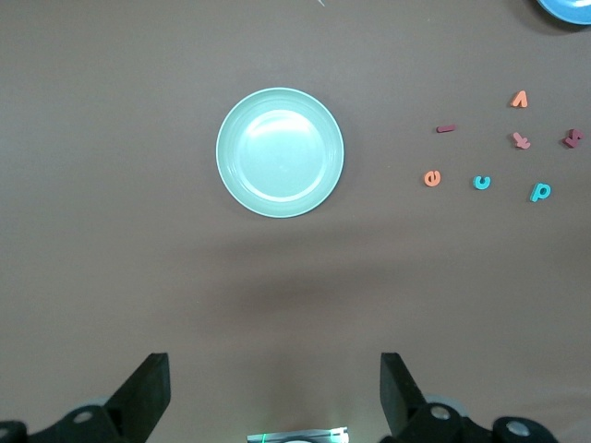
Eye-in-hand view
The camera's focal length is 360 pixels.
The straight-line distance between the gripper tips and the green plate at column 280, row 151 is 44.5 centimeters.
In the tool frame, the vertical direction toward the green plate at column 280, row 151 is up.
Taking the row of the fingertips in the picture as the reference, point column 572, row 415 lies below it.
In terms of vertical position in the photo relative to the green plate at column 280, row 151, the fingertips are further down.
